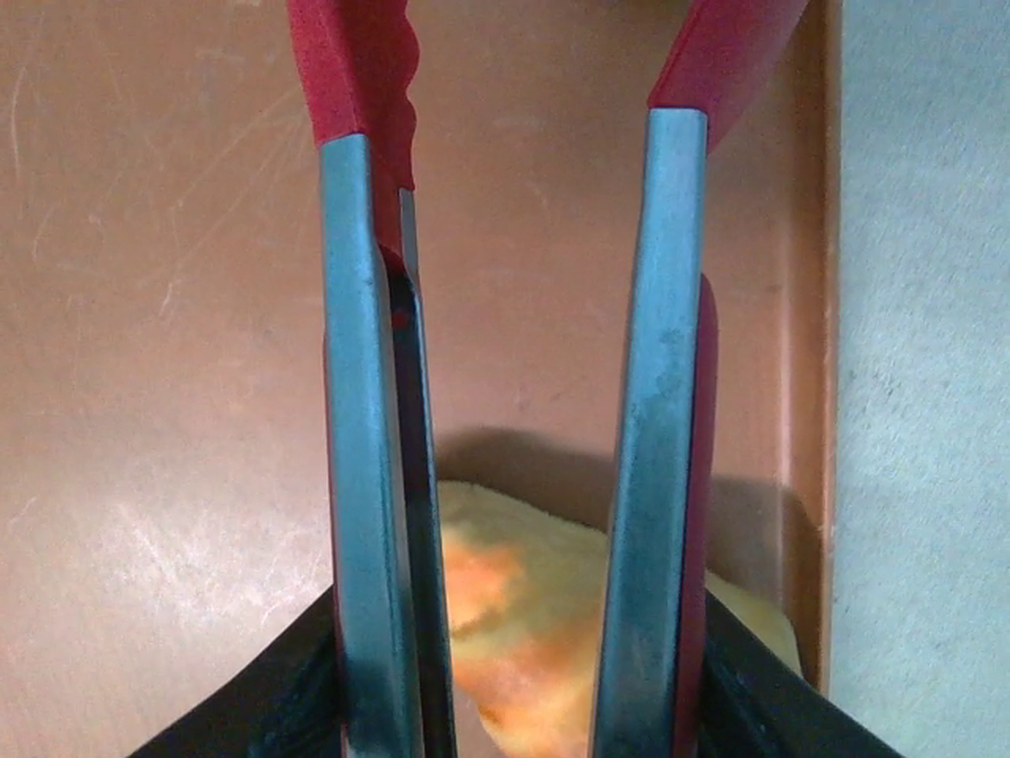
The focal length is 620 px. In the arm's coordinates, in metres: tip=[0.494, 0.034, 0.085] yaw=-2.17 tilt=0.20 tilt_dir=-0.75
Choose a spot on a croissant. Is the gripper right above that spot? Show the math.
Croissant: pixel (524, 569)
Going straight down, the gripper lands at: (507, 427)
Gap right in the picture: about 0.004 m
Gap up in the picture: about -0.025 m
Picture right, in the arm's axes = (cos(yaw), sin(yaw)) = (cos(-2.17), sin(-2.17)) = (-0.564, -0.826)
Picture up, in the arm's axes = (-sin(yaw), cos(yaw)) = (0.826, -0.564)
Move = gap right * picture right + gap up * picture up = 0.004 * (-0.564, -0.826) + (-0.025) * (0.826, -0.564) = (-0.023, 0.011) m
Goal = tip + move = (0.494, 0.034) + (-0.023, 0.011) = (0.471, 0.045) m
Length of the move = sqrt((-0.023)^2 + 0.011^2) = 0.025 m
Lined up (within 0.02 m)? 0.025 >= 0.02, so no
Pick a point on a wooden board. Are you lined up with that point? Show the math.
Wooden board: pixel (166, 537)
Going straight down, the gripper lands at: (507, 427)
Gap right in the picture: about -0.095 m
Gap up in the picture: about -0.032 m
Picture right, in the arm's axes = (cos(yaw), sin(yaw)) = (cos(-2.17), sin(-2.17)) = (-0.564, -0.826)
Picture up, in the arm's axes = (-sin(yaw), cos(yaw)) = (0.826, -0.564)
Move = gap right * picture right + gap up * picture up = -0.095 * (-0.564, -0.826) + (-0.032) * (0.826, -0.564) = (0.027, 0.097) m
Goal = tip + move = (0.494, 0.034) + (0.027, 0.097) = (0.521, 0.131) m
Length of the move = sqrt(0.027^2 + 0.097^2) = 0.101 m
Lined up (within 0.02 m)? 0.101 >= 0.02, so no
